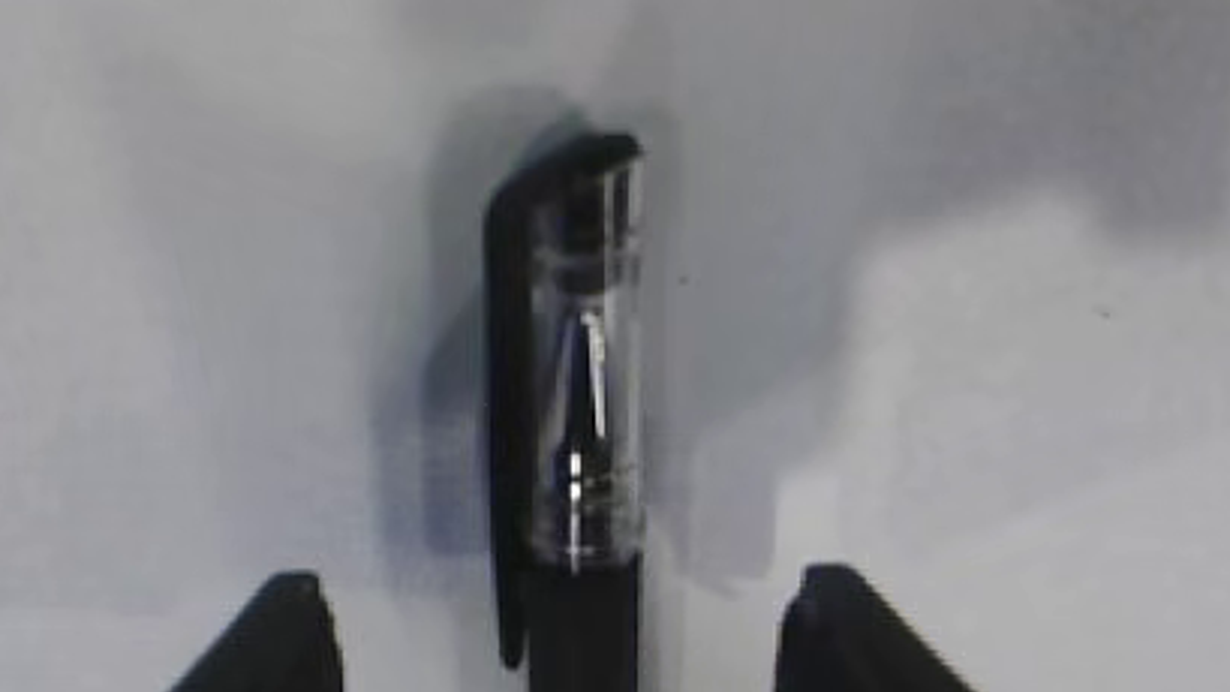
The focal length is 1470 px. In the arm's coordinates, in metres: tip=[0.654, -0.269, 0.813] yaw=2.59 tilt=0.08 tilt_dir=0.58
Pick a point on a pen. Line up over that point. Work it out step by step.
Pen: at (578, 512)
Spot straight below the gripper: (549, 550)
Error right in the picture ≈ 0.003 m
Error up in the picture ≈ 0.003 m
Picture right, in the arm's axes = (cos(yaw), sin(yaw)) = (cos(2.59), sin(2.59)) = (-0.852, 0.524)
Picture up, in the arm's axes = (-sin(yaw), cos(yaw)) = (-0.524, -0.852)
Move = error right · picture right + error up · picture up = 0.003 · (-0.852, 0.524) + 0.003 · (-0.524, -0.852) = (-0.004, -0.001) m
New position = tip + move = (0.654, -0.269) + (-0.004, -0.001) = (0.650, -0.270) m
Distance to move = √((-0.004)² + (-0.001)²) = 0.004 m
Already lined up (within 0.02 m)? 0.004 < 0.02, so yes
